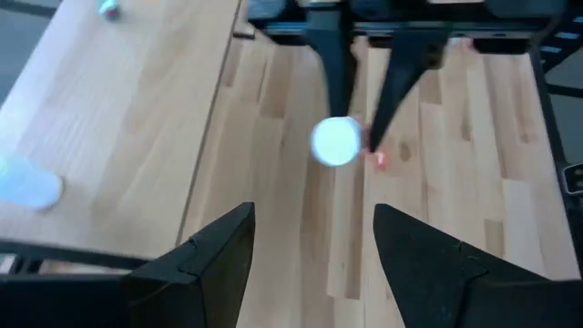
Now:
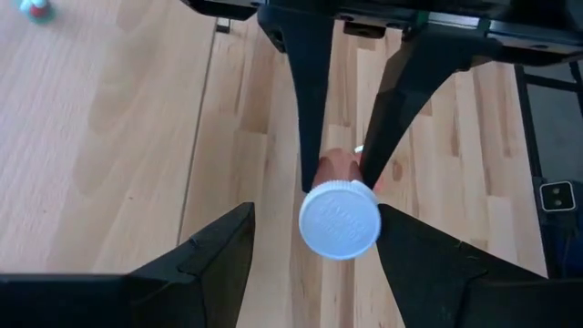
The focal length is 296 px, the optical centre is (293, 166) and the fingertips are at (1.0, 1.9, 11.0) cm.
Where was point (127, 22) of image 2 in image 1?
[171, 18]
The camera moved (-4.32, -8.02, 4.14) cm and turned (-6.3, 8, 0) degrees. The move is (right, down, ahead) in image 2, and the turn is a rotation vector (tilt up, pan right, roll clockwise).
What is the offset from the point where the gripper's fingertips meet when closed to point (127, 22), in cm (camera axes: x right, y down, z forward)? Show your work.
Match in image 1: (171, 18)
Lens distortion: small
With the camera's turn undone = (171, 18) rotated by (6.3, -8, 0) degrees = (109, -39)
Disparity in y = -39 − 22 = -61 px
Pixels from centre = -39 − 166 = -205 px
Depth = (focal length × move down − pixels from centre × move ahead) / disparity = (296 × (-8.02) − (-205) × 4.14) / (-61) = (-2373.92 − (-848.7)) / (-61) = -1525.22 / (-61) = 25.0 cm
Right of the camera ≈ -14.2 cm
Down from the camera ≈ -12.3 cm
From the fingertips = (right, down, depth) − fingertips = (-14.2, -12.3, 25.0) − (1.0, 1.9, 11.0) = (-15.2, -14.2, 14.0) cm
Between the fingers? no
